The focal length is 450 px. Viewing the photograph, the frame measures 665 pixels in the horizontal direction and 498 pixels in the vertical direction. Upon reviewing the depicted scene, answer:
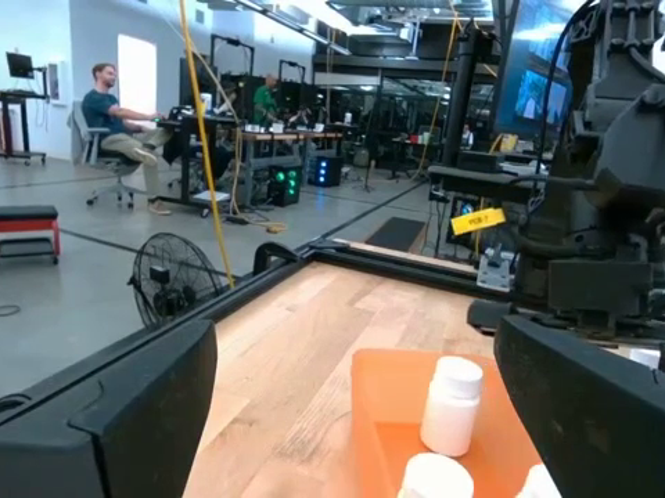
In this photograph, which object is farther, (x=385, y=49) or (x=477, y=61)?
(x=385, y=49)

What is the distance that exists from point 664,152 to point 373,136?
531.5cm

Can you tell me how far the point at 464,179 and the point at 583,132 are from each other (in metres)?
1.04

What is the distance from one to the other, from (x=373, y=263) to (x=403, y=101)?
5.01 meters

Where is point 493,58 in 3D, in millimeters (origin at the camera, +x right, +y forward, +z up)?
(467, 1325, 553)

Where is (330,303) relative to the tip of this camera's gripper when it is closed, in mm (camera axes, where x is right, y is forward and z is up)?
(-8, 526, -57)

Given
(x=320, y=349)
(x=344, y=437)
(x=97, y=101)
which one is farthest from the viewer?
(x=97, y=101)

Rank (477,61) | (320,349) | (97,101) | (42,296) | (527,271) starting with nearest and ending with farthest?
(320,349) < (527,271) < (477,61) < (42,296) < (97,101)

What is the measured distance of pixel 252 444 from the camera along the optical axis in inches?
13.70

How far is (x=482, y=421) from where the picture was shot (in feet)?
1.33

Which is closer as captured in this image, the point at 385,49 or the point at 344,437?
the point at 344,437

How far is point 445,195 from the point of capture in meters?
1.52

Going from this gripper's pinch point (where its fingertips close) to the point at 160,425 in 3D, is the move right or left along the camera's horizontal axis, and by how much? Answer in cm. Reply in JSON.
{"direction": "left", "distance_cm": 3.4}

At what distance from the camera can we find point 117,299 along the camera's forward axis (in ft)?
8.10

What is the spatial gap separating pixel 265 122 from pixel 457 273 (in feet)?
14.60

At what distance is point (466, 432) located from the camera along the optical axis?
0.35 meters

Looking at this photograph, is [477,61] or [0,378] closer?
[477,61]

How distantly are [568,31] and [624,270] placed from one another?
0.38 meters

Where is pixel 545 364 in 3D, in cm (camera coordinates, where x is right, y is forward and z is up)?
(4.1, 8.9, -2.3)

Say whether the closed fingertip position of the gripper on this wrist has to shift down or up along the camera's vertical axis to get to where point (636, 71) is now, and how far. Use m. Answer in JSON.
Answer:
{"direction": "up", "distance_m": 0.172}

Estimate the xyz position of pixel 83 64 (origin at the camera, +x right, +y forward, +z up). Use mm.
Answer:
(-2885, 5054, 2145)

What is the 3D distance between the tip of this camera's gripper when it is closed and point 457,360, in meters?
0.29

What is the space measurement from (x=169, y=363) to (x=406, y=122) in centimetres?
570.4

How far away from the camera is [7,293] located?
2374 millimetres

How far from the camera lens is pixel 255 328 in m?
0.54

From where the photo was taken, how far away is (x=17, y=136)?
505.9 cm

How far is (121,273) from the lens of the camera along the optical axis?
285.3cm
